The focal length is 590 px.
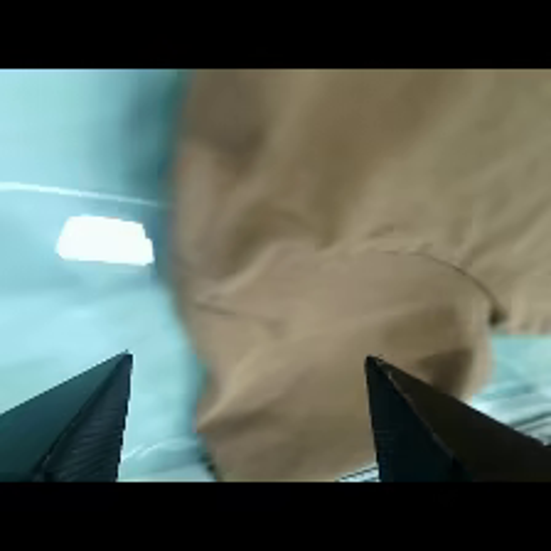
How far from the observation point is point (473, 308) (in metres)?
0.34

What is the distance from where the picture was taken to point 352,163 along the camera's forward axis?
0.659ft

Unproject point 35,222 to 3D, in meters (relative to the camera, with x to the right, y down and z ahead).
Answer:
(-0.058, -0.016, 0.155)

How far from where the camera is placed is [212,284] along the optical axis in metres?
0.21

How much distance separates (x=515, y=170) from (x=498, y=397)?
0.893ft

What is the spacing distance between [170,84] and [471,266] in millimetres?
203

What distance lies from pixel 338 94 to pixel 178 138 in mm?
53

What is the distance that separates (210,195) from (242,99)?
0.03 metres

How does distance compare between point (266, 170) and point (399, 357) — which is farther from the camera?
point (399, 357)

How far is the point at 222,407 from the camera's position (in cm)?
26.4

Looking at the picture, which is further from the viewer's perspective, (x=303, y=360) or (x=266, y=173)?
(x=303, y=360)

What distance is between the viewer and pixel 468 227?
10.58 inches

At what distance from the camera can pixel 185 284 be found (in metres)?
0.20

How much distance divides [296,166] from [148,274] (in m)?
0.06

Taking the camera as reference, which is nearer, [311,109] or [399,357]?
[311,109]

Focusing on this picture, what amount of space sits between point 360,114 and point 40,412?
14.2 centimetres

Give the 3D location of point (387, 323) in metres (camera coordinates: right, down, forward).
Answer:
(0.064, 0.019, 0.292)

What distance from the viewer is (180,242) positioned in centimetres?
18.5

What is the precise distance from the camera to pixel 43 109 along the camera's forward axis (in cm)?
13.6

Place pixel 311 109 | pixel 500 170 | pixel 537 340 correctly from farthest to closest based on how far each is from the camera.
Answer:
pixel 537 340
pixel 500 170
pixel 311 109

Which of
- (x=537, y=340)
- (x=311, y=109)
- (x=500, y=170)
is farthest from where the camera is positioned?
(x=537, y=340)

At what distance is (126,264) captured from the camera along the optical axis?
18.1 centimetres

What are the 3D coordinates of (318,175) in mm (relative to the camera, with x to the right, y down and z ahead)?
(21, -37, 198)
